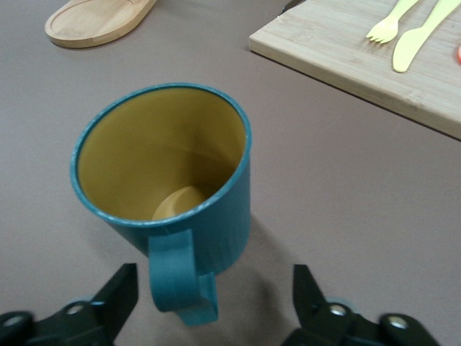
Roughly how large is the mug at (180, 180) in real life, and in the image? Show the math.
Actual span ≈ 11.4 cm
Endpoints: (121, 98), (236, 259)
Span in pixels = √((236 - 121)² + (259 - 98)²) = 198 px
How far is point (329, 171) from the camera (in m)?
0.227
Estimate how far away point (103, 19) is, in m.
0.391
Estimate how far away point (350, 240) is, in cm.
19.2
